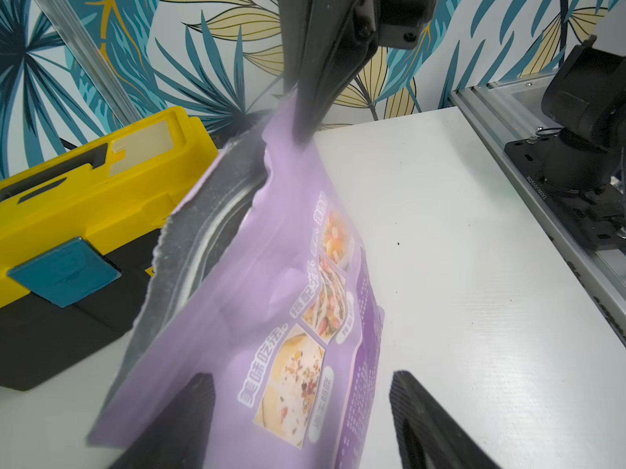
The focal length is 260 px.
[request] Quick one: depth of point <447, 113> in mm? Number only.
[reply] 541
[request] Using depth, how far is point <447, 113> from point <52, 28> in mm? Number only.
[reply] 781
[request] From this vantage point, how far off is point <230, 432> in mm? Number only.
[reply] 95
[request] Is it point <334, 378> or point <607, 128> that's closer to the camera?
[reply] point <334, 378>
